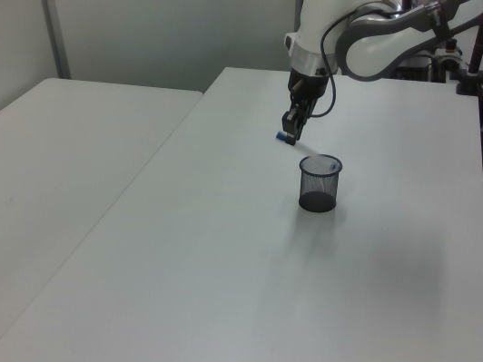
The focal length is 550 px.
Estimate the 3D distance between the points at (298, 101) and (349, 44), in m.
0.207
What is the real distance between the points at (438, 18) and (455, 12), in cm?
2.4
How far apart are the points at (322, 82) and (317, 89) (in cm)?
1.7
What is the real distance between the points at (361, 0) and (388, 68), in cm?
13.6
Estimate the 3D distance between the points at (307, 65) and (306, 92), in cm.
6.1
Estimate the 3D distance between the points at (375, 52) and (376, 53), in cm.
0.2
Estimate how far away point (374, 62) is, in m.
0.882
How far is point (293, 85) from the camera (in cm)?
107.2
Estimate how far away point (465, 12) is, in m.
0.816
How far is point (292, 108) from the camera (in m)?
1.093
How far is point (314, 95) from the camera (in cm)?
106.9
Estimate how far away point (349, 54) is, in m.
0.891
